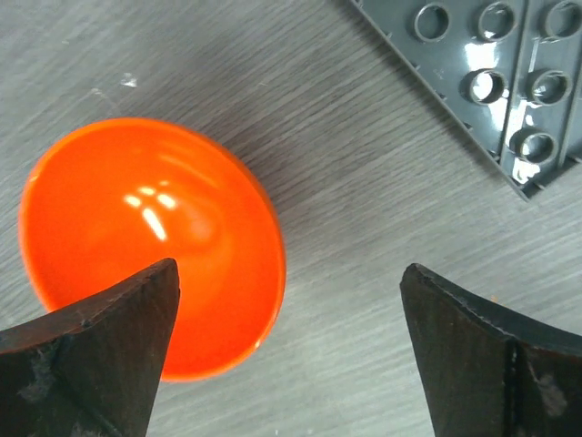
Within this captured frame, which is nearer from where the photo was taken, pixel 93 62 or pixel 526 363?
pixel 526 363

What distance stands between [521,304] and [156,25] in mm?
224

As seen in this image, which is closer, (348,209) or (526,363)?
(526,363)

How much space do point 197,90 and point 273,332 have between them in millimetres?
135

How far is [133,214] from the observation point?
0.594 ft

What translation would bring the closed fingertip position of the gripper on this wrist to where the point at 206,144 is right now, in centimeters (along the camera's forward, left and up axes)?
(-0.9, 2.9, 4.6)

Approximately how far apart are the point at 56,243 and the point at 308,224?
0.372 ft

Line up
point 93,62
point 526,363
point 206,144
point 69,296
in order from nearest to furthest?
point 526,363
point 206,144
point 69,296
point 93,62

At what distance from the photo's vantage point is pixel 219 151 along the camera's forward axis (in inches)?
5.47

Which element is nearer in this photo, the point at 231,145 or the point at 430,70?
the point at 430,70

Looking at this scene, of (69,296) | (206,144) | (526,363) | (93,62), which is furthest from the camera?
(93,62)

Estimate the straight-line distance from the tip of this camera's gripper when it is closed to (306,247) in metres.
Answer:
0.06

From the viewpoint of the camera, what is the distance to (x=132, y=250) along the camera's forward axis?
7.26 inches

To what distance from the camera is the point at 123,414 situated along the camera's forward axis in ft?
0.33

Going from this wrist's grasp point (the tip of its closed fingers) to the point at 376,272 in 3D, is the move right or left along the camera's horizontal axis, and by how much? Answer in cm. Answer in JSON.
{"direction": "right", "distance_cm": 4.5}

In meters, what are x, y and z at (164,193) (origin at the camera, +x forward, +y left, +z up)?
(0.179, 0.057, 0.011)

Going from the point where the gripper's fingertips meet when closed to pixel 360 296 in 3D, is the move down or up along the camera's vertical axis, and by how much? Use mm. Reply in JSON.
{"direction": "down", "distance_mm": 21}

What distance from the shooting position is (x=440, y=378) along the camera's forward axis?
0.11 metres

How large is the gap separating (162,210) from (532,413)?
158 millimetres

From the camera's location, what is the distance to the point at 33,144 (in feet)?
0.70

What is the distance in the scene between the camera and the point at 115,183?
0.17m

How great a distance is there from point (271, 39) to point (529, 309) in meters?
0.18

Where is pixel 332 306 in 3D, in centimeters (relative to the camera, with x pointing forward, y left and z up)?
(21.2, -2.3, -4.8)

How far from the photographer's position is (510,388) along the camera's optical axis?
0.241ft

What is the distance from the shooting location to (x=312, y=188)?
195 millimetres

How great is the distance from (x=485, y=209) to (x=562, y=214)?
1.36 inches

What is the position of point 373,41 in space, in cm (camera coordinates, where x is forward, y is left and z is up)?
(17.2, -3.6, 7.7)
